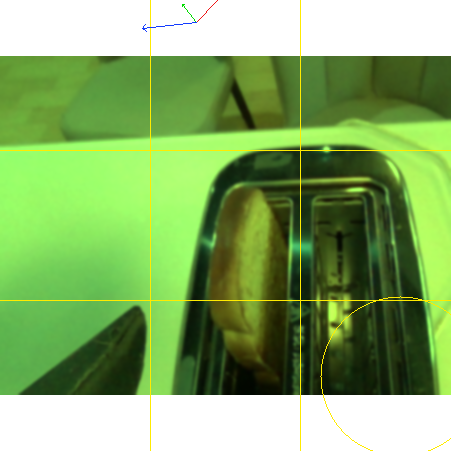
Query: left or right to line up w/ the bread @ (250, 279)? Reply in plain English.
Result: Easy: left.
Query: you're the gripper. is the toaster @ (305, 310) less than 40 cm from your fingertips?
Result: yes
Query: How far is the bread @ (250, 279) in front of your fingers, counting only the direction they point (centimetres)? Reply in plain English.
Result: 12.4 cm more.
